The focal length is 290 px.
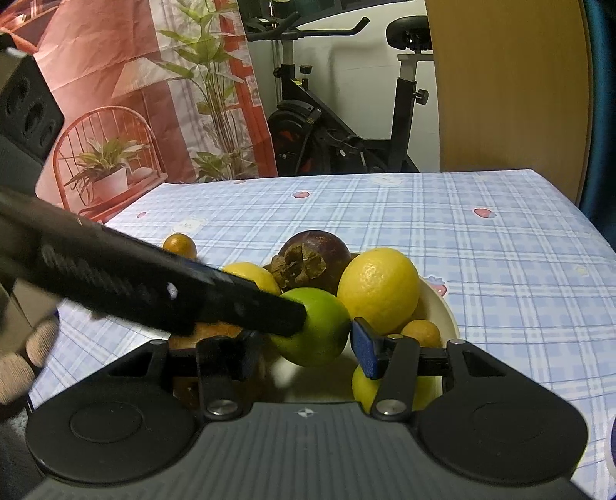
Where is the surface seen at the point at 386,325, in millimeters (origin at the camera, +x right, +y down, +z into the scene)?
(50, 42, 167)

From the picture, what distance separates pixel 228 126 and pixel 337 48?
2.087 feet

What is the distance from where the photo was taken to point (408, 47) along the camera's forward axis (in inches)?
24.84

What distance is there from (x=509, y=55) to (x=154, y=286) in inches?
21.41

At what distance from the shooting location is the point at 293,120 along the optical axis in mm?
1132

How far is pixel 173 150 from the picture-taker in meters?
0.931

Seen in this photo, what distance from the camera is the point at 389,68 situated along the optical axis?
3.197 ft

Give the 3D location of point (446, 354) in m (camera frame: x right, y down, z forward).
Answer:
(0.048, 0.033, 0.085)

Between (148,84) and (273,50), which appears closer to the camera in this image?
(148,84)

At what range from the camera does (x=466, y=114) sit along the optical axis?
1.367ft

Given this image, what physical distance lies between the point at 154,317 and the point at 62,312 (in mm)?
364

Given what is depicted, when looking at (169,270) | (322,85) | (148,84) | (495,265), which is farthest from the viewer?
(322,85)

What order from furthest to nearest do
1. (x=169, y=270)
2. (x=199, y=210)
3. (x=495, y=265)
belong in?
(x=199, y=210)
(x=495, y=265)
(x=169, y=270)

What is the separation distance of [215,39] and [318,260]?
112.2cm

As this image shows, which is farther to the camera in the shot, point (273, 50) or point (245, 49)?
point (273, 50)

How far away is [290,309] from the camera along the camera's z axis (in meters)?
0.126

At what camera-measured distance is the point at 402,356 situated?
83 mm

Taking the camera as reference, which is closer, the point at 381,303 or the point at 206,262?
the point at 381,303

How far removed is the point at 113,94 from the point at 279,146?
0.788m

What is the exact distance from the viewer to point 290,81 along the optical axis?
41.50 inches

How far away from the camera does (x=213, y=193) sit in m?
0.518

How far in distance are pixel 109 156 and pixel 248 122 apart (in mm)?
577

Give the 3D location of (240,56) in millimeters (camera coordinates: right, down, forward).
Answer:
(-259, -808, 942)
